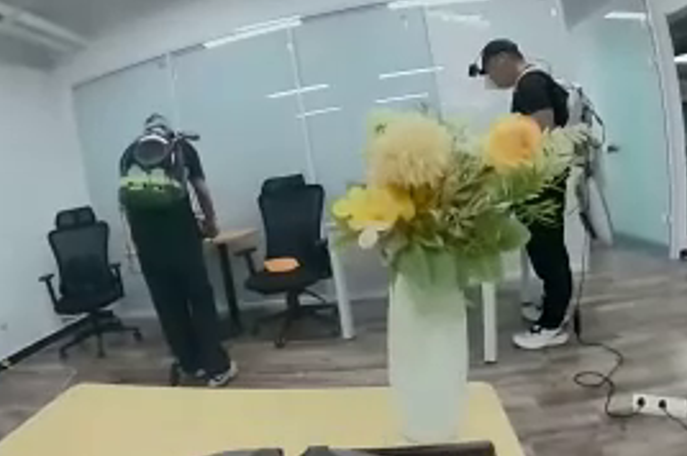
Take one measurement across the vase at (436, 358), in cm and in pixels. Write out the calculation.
Real span: about 6.1 cm
Edge pixels: (390, 358), (467, 358)
Span in pixels = 467 - 390 = 77 px
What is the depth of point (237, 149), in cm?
305.8
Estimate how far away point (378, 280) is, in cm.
304.9
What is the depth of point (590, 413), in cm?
120.6
